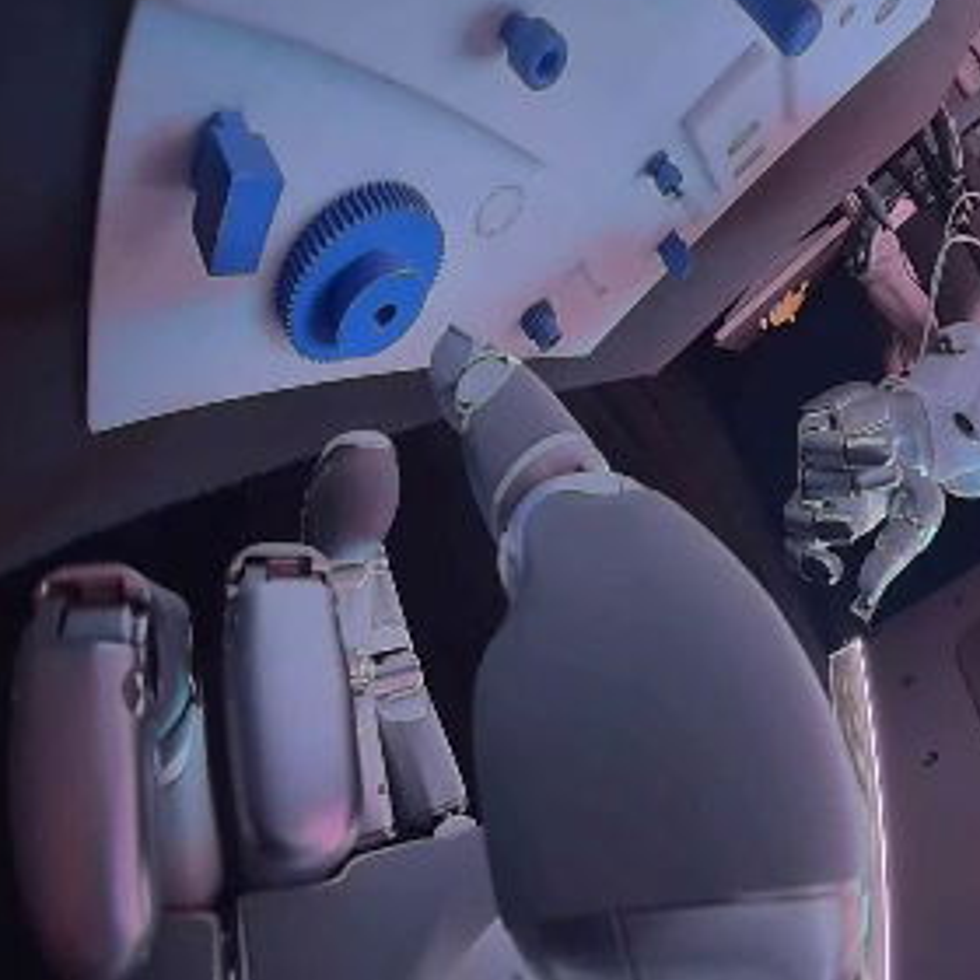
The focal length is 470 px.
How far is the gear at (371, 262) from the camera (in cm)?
13.5
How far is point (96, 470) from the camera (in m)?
0.14
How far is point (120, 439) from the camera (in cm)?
14.2
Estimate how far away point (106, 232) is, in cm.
8.1
